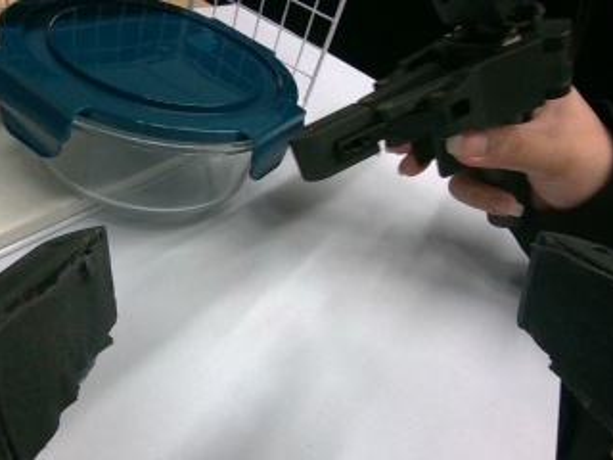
1. which one closer to camera, the point at 558,202 or the container at 144,106? Use a full sentence.
Depth-wise, of the point at 558,202 and the container at 144,106, the nearer is the container at 144,106.
2. Could you tell me how far apart the point at 558,202 and the container at 144,106 really are? Use a full sentence.
distance from the point at 558,202 to the container at 144,106 is roughly 0.241 m
3. depth of the point at 94,399
Use a full sentence.
Seen from the camera, the point at 94,399 lies at a depth of 0.159 m.
4. quick check: the point at 136,184 or the point at 290,173 closer to cam? Use a full sentence.
Of the point at 136,184 and the point at 290,173, the lower depth value goes to the point at 136,184.
5. Which sits closer to the camera, the point at 175,154 or the point at 263,68, in this frame? Use a full sentence.
In the comparison between the point at 175,154 and the point at 263,68, the closer to the camera is the point at 175,154.
6. how far apart the point at 290,173 and the point at 94,399
Use a full sentence.
Taking depth into account, the point at 290,173 and the point at 94,399 are 0.213 m apart.
7. What distance is the point at 261,135 from the camera at? Use a full sentence.
From the viewpoint of this photo, the point at 261,135 is 0.196 m away.
8. Report the point-to-point distance between the point at 136,184 and the point at 175,154. Use a full sentence.
The distance separating the point at 136,184 and the point at 175,154 is roughly 0.029 m.
